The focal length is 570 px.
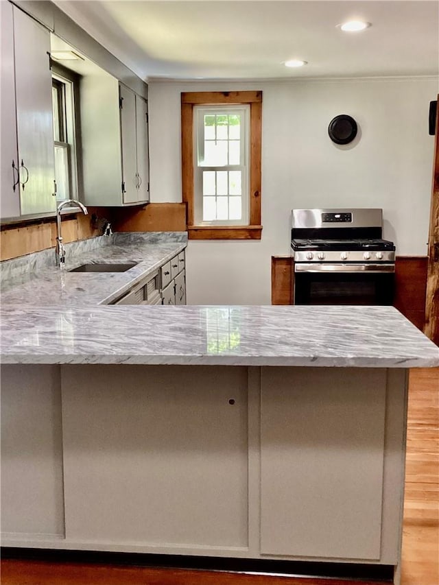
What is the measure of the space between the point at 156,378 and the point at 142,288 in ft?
5.67

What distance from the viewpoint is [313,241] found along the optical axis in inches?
201

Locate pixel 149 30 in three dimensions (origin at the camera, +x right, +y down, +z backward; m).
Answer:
(-0.44, -1.64, -3.59)

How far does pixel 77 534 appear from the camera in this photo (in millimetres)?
2018

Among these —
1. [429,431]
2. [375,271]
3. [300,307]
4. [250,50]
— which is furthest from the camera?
[375,271]

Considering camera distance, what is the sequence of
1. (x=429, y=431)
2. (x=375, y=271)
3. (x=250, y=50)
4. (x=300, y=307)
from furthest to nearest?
(x=375, y=271) > (x=250, y=50) > (x=429, y=431) > (x=300, y=307)

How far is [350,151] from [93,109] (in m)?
2.40

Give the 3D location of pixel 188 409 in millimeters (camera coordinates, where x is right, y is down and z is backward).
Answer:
(-105, 393, -1922)

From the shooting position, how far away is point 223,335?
6.21 feet

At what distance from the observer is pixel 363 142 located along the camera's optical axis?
5.25 m

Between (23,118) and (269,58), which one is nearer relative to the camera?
(23,118)

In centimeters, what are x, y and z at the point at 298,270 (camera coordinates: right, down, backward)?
(67, -19, -486)

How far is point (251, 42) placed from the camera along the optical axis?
3879mm

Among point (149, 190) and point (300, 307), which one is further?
point (149, 190)

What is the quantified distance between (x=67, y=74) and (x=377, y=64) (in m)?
2.45

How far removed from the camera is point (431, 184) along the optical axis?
5293 mm

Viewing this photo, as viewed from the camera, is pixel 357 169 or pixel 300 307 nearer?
pixel 300 307

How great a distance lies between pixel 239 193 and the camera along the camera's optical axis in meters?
5.48

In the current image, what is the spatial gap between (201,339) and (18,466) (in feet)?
2.65

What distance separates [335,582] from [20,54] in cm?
250

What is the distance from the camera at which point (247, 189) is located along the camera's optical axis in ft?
17.9

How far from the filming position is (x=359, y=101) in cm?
520

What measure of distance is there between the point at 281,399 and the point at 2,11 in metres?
1.96
